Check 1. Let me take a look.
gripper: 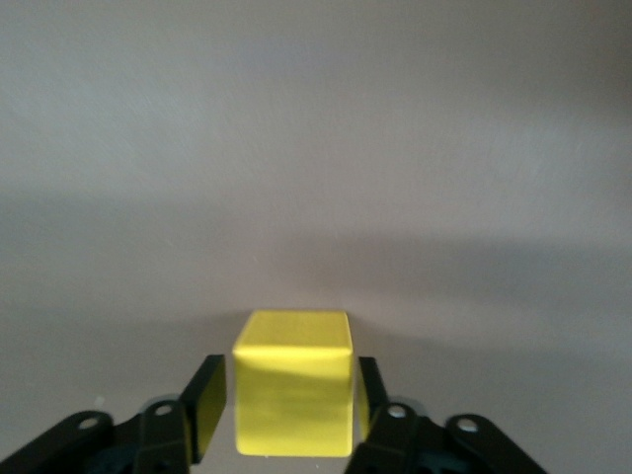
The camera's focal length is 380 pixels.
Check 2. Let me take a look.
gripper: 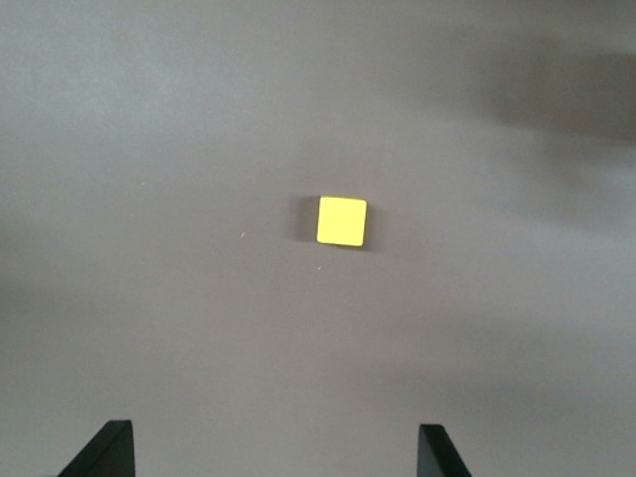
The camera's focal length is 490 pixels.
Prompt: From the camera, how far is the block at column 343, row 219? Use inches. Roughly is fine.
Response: 21 inches, roughly.

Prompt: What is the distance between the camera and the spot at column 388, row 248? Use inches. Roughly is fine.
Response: 23 inches, roughly.

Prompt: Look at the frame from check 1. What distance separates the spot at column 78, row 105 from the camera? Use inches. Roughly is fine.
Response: Close to 7 inches.

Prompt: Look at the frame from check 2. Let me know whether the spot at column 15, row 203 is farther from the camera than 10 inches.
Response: yes

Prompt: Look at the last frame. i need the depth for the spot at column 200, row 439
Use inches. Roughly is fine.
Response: Depth: 24 inches.

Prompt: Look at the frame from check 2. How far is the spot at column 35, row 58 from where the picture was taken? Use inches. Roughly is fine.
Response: 22 inches, roughly.

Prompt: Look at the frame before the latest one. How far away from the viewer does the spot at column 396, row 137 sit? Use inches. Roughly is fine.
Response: The depth is 7 inches.

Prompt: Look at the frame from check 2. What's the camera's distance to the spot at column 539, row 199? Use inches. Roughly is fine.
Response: It's about 22 inches away.

